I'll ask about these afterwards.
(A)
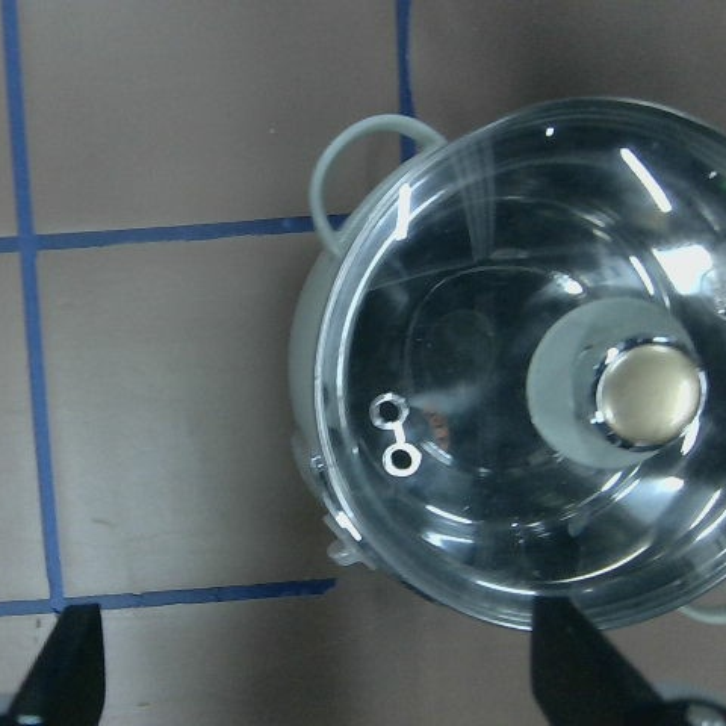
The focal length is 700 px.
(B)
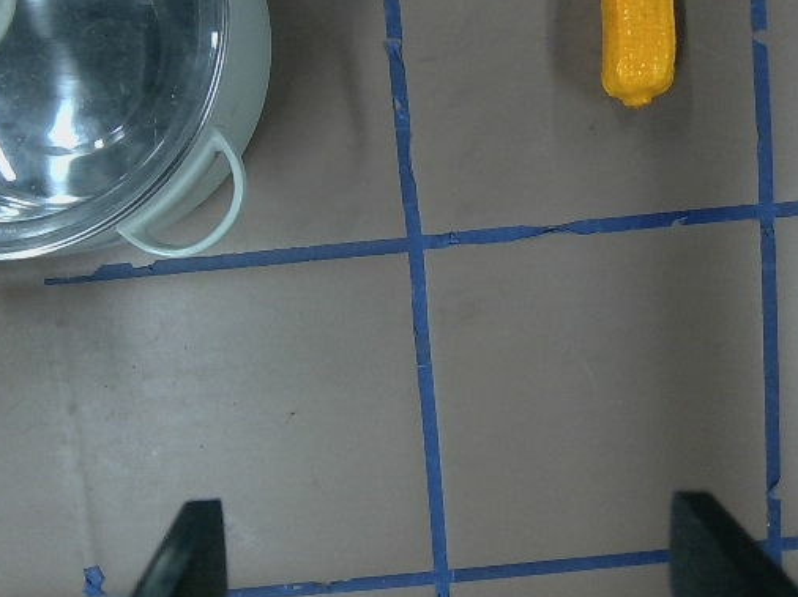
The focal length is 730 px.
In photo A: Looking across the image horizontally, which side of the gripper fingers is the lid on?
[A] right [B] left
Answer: [A]
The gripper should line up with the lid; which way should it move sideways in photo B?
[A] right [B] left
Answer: [B]
